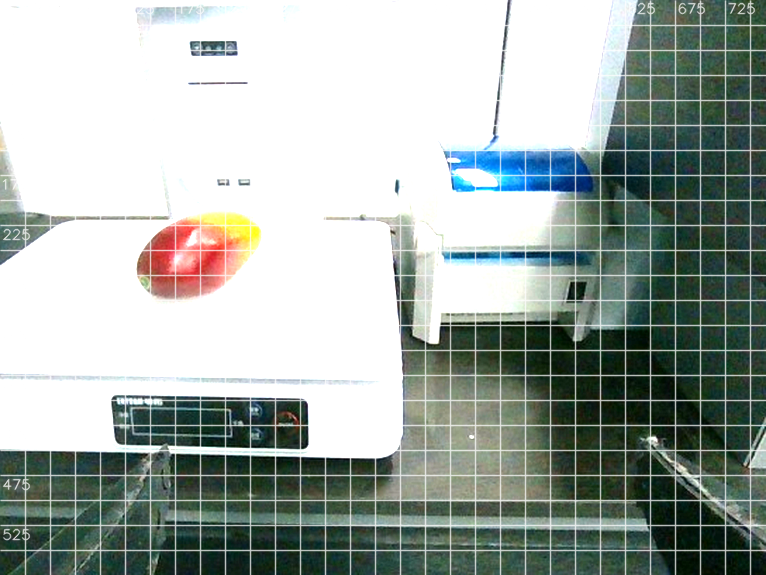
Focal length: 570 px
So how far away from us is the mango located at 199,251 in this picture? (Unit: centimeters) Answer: It's roughly 42.0cm from the lens.
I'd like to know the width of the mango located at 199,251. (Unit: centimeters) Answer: The mango located at 199,251: about 6.0cm.
